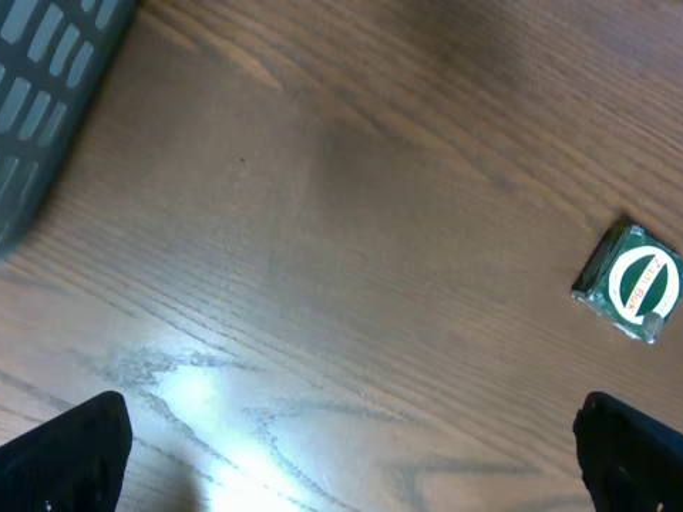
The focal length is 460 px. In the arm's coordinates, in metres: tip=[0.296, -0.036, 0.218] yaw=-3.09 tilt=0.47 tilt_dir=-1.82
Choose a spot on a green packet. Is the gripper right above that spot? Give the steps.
Green packet: pixel (635, 279)
Spot straight below the gripper: (298, 301)
Gap right in the picture ≈ 0.236 m
Gap up in the picture ≈ 0.017 m
Picture right, in the arm's axes = (cos(yaw), sin(yaw)) = (cos(-3.09), sin(-3.09)) = (-0.999, -0.052)
Picture up, in the arm's axes = (-sin(yaw), cos(yaw)) = (0.052, -0.999)
Move = gap right × picture right + gap up × picture up = 0.236 × (-0.999, -0.052) + 0.017 × (0.052, -0.999) = (-0.235, -0.029) m
Target = tip + move = (0.296, -0.036) + (-0.235, -0.029) = (0.061, -0.065) m
Distance to move = √((-0.235)² + (-0.029)²) = 0.237 m
Lined up (within 0.02 m)? 0.237 ≥ 0.02, so no
